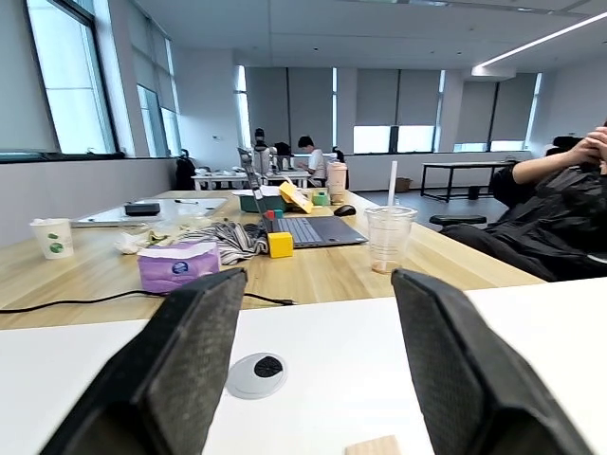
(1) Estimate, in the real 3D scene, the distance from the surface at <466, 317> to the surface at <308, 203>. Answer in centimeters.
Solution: About 98.8 centimeters, straight-line.
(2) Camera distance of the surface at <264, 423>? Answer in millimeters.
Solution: Depth: 224 millimeters.
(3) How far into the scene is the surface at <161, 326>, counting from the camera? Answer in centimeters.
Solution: 6.1 centimeters from the camera.
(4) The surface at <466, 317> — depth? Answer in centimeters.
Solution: Depth: 6.4 centimeters.
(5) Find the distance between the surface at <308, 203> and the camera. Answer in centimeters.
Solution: Depth: 103.5 centimeters.
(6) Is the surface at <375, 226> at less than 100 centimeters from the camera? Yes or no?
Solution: yes
